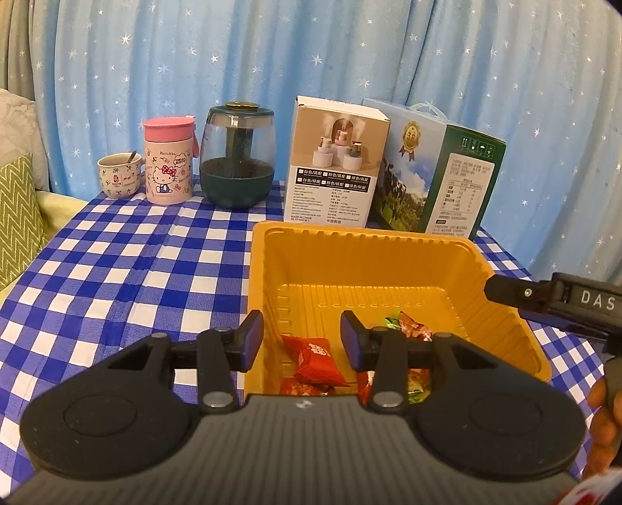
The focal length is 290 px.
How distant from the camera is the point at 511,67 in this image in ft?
1.59

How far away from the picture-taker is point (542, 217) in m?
0.70

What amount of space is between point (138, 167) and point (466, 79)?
0.69 metres

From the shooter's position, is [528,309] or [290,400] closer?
[290,400]

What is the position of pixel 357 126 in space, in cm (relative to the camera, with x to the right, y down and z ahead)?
(7.4, -16.4, 37.3)

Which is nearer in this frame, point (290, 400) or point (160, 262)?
point (290, 400)

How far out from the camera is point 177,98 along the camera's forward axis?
0.65 m

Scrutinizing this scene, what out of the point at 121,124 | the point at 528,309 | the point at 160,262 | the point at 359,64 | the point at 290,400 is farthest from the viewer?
the point at 121,124

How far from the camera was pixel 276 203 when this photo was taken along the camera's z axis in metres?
0.50

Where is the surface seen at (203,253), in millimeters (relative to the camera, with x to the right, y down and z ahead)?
(-126, 9, 351)

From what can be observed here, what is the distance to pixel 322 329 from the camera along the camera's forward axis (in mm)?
277

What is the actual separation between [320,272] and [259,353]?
0.507ft

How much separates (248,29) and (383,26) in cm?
31.3

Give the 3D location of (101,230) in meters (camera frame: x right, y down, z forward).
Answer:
(-0.296, -0.022, 0.352)

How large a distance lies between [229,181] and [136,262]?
0.617 ft

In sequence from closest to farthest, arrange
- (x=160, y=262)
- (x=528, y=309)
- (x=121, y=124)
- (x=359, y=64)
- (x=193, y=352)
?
(x=193, y=352) < (x=528, y=309) < (x=160, y=262) < (x=359, y=64) < (x=121, y=124)

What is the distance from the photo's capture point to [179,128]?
1.306ft

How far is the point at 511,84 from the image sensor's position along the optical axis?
1.669ft

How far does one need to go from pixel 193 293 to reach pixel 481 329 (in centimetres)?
32.0

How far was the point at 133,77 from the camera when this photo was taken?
61.2cm

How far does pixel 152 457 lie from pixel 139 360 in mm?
46

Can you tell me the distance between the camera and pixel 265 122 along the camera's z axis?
42.3 centimetres

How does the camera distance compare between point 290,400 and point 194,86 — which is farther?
point 194,86
